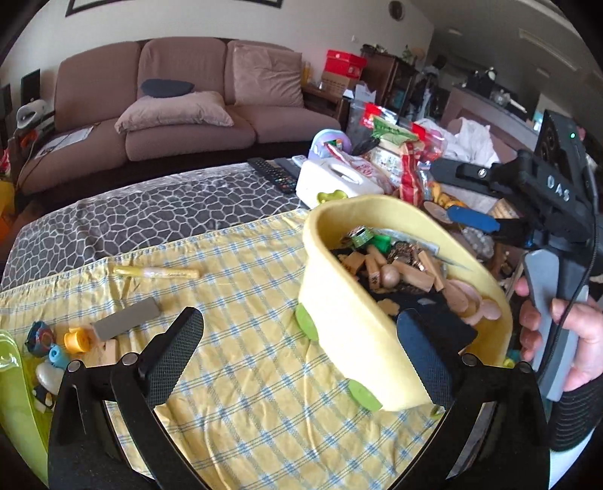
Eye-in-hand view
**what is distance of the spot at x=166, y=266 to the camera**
I'd estimate 0.323 metres.

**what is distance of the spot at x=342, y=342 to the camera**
I'd estimate 0.221 metres.

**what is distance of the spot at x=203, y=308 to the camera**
I'd estimate 0.291 metres.

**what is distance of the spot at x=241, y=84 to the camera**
I'd estimate 1.260 metres.

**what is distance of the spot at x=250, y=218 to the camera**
I'd estimate 0.460 metres.

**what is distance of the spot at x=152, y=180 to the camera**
I'd estimate 0.488 metres.

